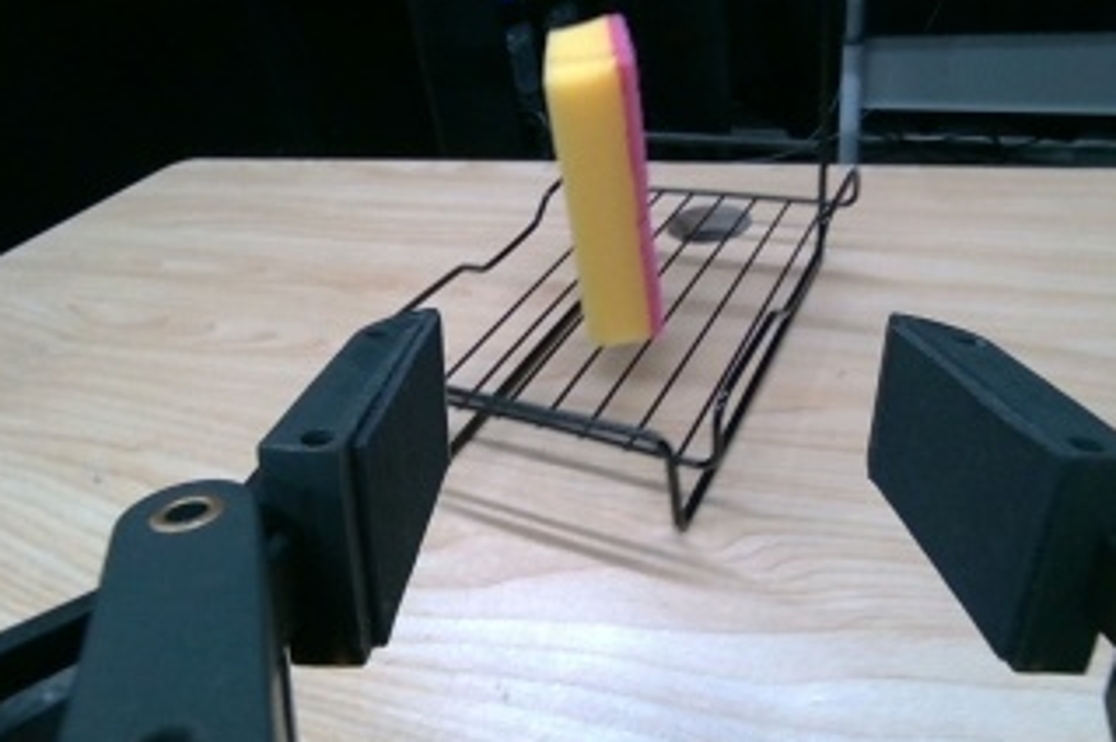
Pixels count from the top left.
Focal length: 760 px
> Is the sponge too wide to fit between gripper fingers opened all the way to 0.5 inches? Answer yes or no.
yes
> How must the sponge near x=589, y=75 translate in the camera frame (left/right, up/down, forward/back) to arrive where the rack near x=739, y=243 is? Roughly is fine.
3 inches to the right, 1 inch down and 7 inches forward
